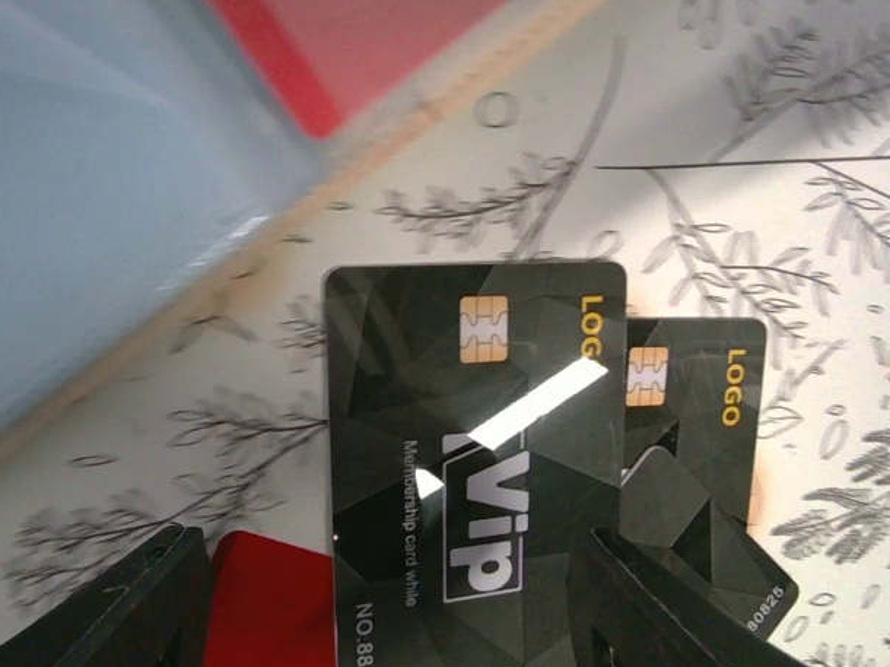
Q1. Suppose the picture is drawn on a screen starting at its top row. Which shows up first, the top black card at (473, 469) or the red card at (276, 615)?
A1. the top black card

Q2. Is it accurate to tell a viewer of this photo that the red card at (276, 615) sits on the left side of the top black card at (473, 469)?
A2. yes

Q3. Sliding the red card at (276, 615) straight sideways in the image until it meets the top black card at (473, 469), which direction would it travel: right or left?
A3. right

